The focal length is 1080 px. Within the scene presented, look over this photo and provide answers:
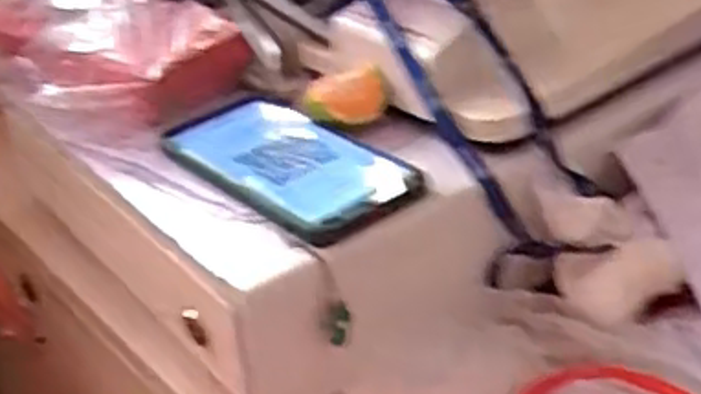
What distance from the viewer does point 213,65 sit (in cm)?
63.8

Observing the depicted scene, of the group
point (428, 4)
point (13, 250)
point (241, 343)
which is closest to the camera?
point (241, 343)

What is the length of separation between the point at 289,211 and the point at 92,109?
0.173 meters

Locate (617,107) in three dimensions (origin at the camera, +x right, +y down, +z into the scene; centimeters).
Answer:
(14.6, -4.9, 59.9)

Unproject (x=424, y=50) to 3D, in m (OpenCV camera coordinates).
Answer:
(0.040, -0.080, 0.587)

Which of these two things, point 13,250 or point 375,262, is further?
point 13,250

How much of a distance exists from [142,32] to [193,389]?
21.7 centimetres

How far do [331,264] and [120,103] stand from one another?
0.183 m

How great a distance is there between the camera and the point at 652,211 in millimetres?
563

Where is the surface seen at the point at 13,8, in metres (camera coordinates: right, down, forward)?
(-0.216, -0.121, 0.681)

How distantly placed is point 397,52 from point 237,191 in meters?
0.122

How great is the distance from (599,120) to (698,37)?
0.093 metres

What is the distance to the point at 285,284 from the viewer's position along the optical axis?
490 mm

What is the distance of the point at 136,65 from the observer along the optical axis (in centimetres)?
62.2

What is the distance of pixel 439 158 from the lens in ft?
1.843

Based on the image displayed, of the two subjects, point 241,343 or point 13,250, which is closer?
point 241,343

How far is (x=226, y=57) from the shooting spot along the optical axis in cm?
64.4

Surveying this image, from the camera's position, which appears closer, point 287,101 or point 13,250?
point 287,101

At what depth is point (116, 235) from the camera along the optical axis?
613 mm

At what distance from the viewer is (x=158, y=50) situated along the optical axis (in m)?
0.625

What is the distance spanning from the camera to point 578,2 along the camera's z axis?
0.624 meters

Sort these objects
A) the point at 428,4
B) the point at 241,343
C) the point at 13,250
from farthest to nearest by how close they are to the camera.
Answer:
1. the point at 13,250
2. the point at 428,4
3. the point at 241,343

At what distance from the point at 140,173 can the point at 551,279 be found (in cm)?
22.5
